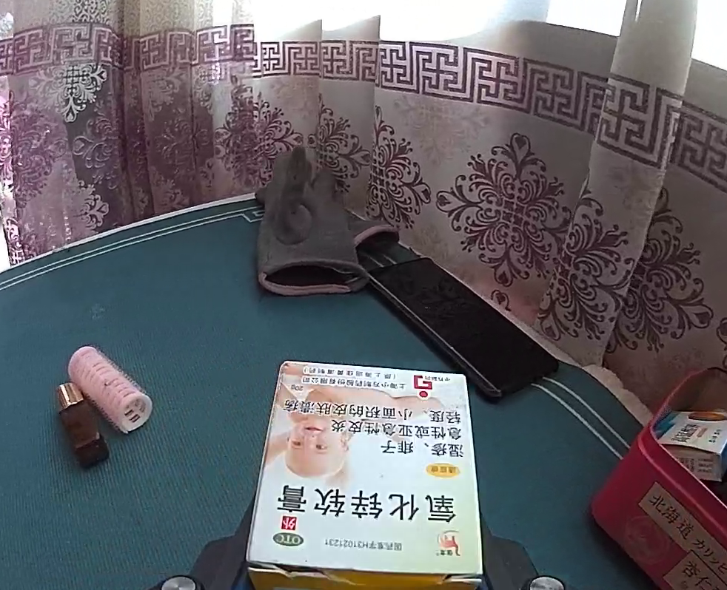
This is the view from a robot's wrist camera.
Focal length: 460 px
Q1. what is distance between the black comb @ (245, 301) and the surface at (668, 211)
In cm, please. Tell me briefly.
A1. I can't spot any black comb.

Q2. Point to the roller, then give the depth in cm.
A2. (113, 390), 23.4 cm

Q3. Let me check the distance from the brown bottle @ (81, 424) to the surface at (475, 69). In cm, please. Tell me briefly.
A3. My estimate is 38.7 cm.

Q4. Tell me how far into the scene the box @ (366, 478) sits, measured from the camera. In cm, please. Tell me briefly.
A4. 8.3 cm or so.

